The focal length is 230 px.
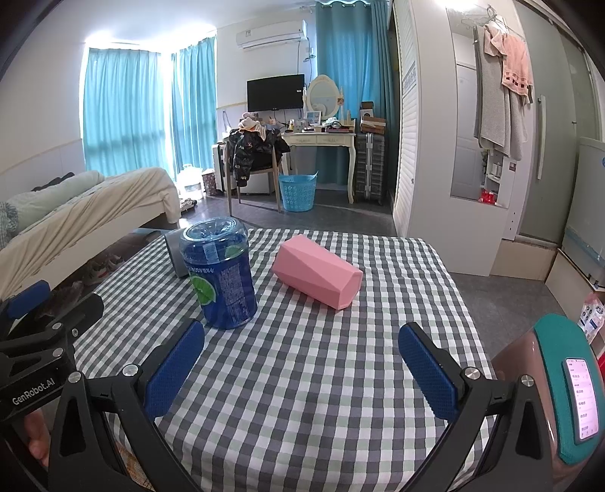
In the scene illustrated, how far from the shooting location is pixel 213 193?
277.1cm

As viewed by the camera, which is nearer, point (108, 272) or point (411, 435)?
point (411, 435)

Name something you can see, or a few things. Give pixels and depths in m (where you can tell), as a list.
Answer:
- pink faceted cup [318, 276]: 0.256 m
- table [435, 265]: 0.342 m
- teal case [559, 353]

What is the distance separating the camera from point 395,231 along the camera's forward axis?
1.72 metres

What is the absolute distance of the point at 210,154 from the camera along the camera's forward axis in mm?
3044

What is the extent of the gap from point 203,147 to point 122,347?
11.579ft

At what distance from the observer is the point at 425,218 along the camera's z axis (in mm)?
1079

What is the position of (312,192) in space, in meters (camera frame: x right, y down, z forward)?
(0.087, -0.559, 2.050)

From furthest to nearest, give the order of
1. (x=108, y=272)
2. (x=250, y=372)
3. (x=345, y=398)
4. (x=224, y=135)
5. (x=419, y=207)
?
1. (x=224, y=135)
2. (x=108, y=272)
3. (x=419, y=207)
4. (x=250, y=372)
5. (x=345, y=398)

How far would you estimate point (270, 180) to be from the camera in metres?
2.54

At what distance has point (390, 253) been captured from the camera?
382 mm

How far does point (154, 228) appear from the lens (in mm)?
1597

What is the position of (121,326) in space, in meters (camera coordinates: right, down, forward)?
(-0.239, 0.095, 0.229)

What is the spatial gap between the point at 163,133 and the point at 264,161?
2.40 metres

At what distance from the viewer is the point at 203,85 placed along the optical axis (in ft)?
8.34

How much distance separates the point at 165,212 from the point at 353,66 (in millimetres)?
2427

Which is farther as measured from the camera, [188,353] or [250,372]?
[250,372]

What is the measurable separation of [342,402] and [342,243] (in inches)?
11.03
